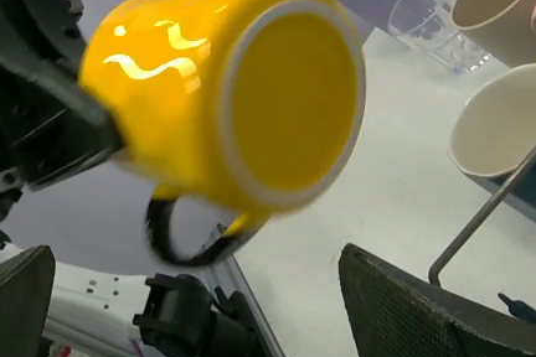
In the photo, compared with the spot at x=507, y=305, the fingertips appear higher.
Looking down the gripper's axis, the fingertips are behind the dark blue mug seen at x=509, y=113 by 16.6 centimeters.
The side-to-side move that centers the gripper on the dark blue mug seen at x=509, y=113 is 21.4 centimeters to the right.
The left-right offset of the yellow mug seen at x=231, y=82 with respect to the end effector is 1.1 centimeters to the right.
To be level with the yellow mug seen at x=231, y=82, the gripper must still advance 3.2 centimeters.
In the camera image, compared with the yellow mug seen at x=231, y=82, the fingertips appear lower.
